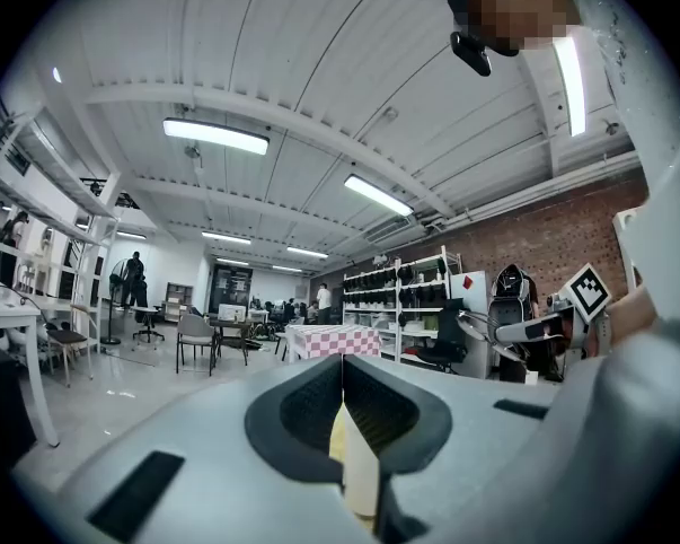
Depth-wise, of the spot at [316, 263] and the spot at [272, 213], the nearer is the spot at [272, 213].
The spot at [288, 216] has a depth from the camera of 3.29 m.
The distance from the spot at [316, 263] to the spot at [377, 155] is 3.75 m.
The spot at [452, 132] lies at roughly 1.42 m from the camera.
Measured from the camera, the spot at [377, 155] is 1.88 m away.
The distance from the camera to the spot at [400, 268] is 3.18 m.
